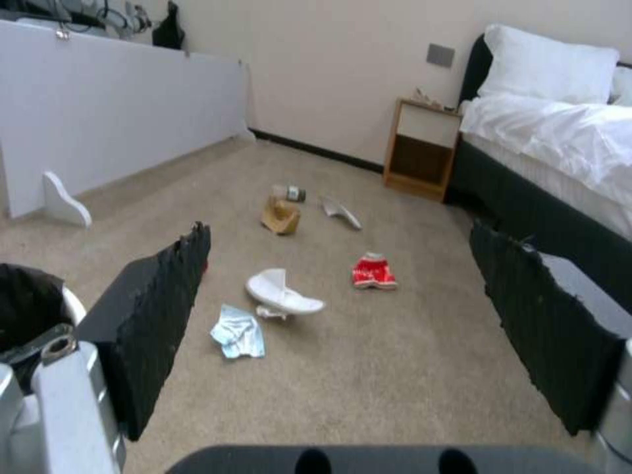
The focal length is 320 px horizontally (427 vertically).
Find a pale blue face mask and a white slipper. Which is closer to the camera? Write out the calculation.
Pale blue face mask: pixel (236, 331), depth ≈ 74.9 cm
White slipper: pixel (332, 208), depth ≈ 153.2 cm
Comparison: 74.9 < 153.2
Closer: pale blue face mask
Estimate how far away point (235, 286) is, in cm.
92.3
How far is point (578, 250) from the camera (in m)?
0.885
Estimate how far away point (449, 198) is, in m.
2.155
